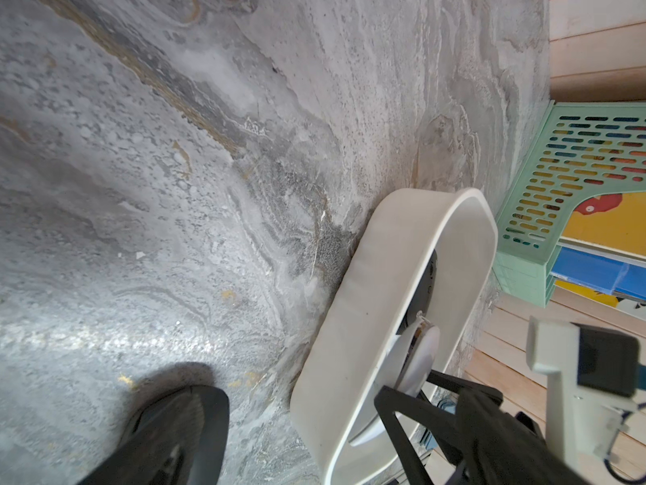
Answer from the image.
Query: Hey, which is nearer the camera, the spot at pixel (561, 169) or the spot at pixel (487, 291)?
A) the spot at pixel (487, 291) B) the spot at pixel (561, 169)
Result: B
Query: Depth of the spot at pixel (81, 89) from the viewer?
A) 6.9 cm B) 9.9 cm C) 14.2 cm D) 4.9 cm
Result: B
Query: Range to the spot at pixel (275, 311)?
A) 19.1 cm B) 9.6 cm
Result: A
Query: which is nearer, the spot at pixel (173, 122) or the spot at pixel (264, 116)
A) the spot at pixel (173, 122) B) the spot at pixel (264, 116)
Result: A
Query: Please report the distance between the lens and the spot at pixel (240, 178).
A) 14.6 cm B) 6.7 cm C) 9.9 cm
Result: A
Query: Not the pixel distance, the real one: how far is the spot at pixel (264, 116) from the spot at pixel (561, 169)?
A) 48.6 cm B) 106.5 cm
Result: A
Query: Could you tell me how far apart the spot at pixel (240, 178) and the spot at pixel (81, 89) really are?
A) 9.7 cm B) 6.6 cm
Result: B
